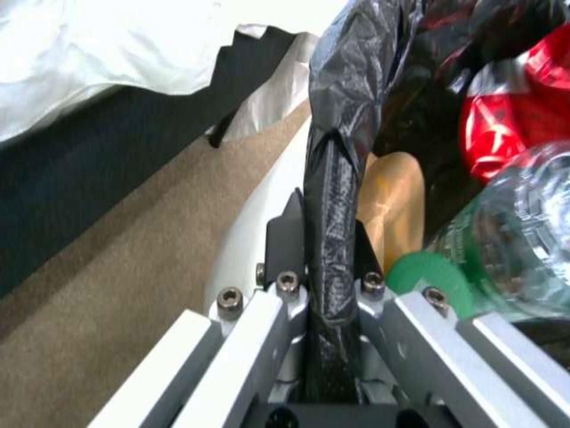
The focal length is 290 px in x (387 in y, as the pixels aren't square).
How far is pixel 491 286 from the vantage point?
5.58 inches

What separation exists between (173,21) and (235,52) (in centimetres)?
19.3

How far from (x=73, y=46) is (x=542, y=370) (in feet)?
0.692

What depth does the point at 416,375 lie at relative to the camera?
0.075 m

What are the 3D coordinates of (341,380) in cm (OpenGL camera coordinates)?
(1.7, -3.6, -8.3)

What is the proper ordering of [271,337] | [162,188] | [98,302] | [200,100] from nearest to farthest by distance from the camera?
1. [271,337]
2. [200,100]
3. [98,302]
4. [162,188]

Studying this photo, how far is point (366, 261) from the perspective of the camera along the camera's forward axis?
105 millimetres

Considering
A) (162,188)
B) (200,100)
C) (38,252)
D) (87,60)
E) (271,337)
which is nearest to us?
(271,337)

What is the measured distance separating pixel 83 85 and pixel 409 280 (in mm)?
206

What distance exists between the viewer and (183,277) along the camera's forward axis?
542 mm

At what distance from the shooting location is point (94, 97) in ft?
0.680

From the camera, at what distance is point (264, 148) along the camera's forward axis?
2.454 feet

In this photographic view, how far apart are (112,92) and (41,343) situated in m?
0.350

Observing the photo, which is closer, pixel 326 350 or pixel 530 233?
pixel 326 350

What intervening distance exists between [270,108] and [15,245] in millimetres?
443

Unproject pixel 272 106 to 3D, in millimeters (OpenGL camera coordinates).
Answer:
(-24, 163, -584)

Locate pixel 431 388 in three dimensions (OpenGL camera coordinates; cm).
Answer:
(3.6, -3.1, -6.9)

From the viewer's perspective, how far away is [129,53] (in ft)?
0.562

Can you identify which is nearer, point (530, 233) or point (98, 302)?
point (530, 233)

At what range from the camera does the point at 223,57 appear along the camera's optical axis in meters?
0.335

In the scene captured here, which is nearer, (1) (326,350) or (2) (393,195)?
(1) (326,350)

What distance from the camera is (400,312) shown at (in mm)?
79

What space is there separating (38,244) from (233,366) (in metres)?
0.273
